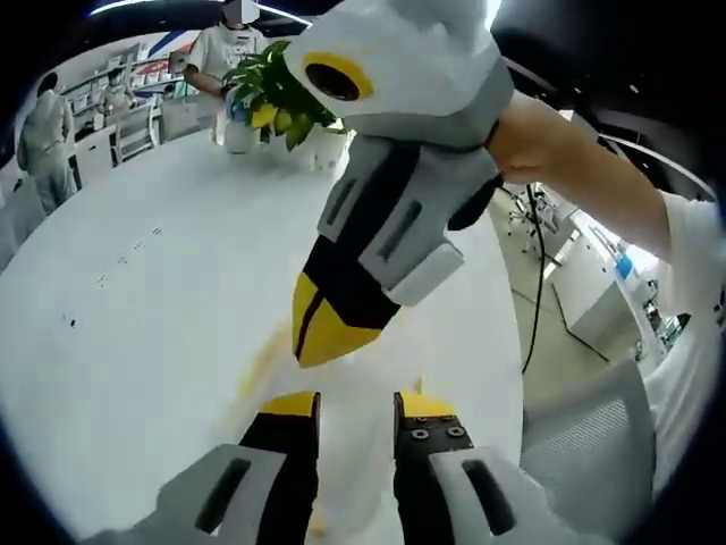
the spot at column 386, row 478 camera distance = 15.9 cm
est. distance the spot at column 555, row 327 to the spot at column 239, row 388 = 246.1 cm
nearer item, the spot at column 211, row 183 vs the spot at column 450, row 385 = The spot at column 450, row 385
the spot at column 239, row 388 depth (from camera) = 18.5 cm
